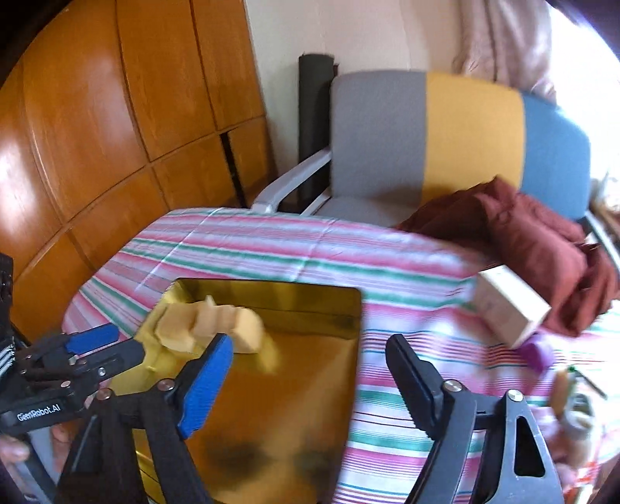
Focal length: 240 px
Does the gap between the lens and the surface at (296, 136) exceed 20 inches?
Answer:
Yes.
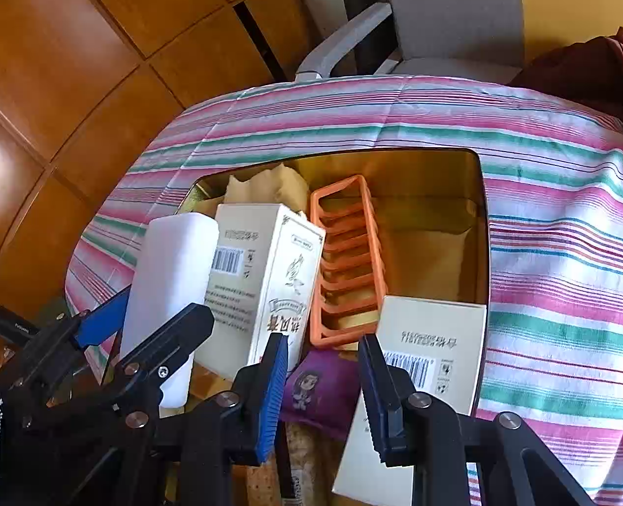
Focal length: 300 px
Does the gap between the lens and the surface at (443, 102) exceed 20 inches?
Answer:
No.
